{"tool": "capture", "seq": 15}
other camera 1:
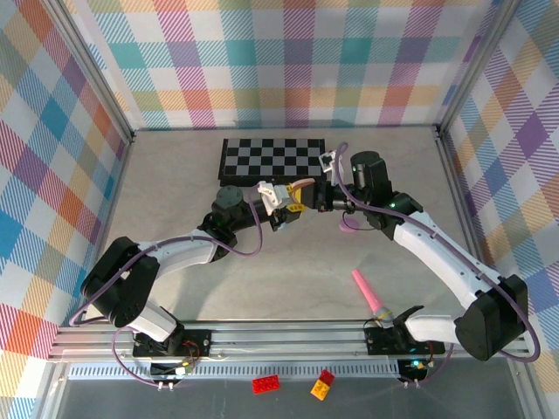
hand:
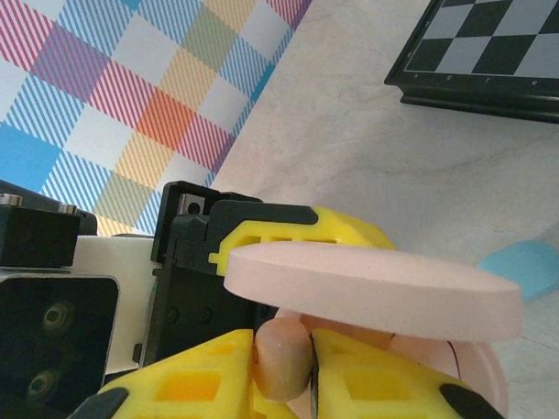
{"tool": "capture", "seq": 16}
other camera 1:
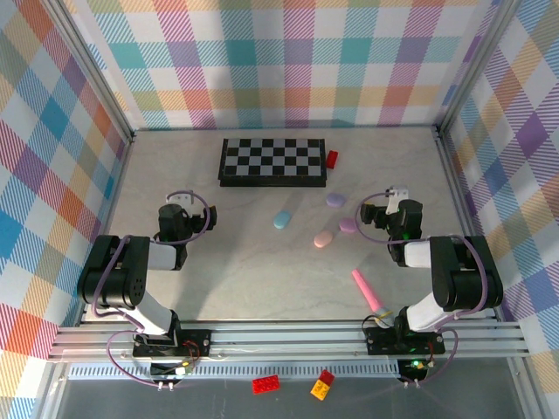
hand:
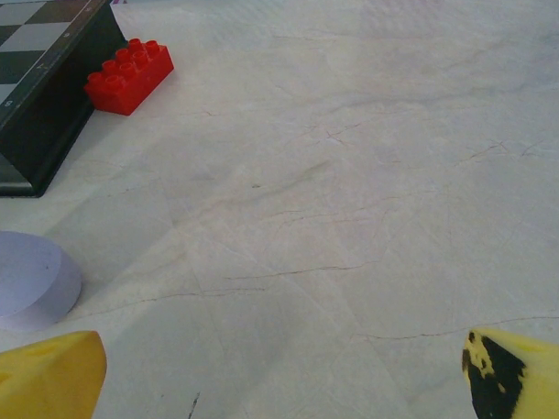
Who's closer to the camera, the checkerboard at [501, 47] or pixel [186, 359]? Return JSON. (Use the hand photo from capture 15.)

{"estimate": "pixel [186, 359]"}

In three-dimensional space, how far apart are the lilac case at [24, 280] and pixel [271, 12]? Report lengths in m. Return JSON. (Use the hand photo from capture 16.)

{"estimate_m": 0.305}

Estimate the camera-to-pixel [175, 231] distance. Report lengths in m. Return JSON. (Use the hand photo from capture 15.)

{"estimate_m": 0.134}

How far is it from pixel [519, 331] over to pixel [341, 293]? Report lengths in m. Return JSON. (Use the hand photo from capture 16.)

{"estimate_m": 0.073}

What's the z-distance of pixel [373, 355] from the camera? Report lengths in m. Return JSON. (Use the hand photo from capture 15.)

{"estimate_m": 0.074}

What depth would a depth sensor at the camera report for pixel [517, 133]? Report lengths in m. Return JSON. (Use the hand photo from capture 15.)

{"estimate_m": 0.333}

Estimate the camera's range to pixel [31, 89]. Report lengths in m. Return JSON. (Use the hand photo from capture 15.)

{"estimate_m": 0.558}

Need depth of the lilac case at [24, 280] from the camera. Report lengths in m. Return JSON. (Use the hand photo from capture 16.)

{"estimate_m": 0.151}

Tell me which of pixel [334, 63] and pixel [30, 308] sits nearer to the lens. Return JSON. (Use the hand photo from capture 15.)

{"estimate": "pixel [30, 308]"}

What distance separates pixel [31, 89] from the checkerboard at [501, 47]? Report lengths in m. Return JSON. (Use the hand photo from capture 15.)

{"estimate_m": 0.636}

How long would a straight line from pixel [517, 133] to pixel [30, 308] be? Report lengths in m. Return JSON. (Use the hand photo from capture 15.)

{"estimate_m": 0.387}

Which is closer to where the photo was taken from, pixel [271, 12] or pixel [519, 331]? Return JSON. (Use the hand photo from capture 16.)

{"estimate": "pixel [519, 331]"}

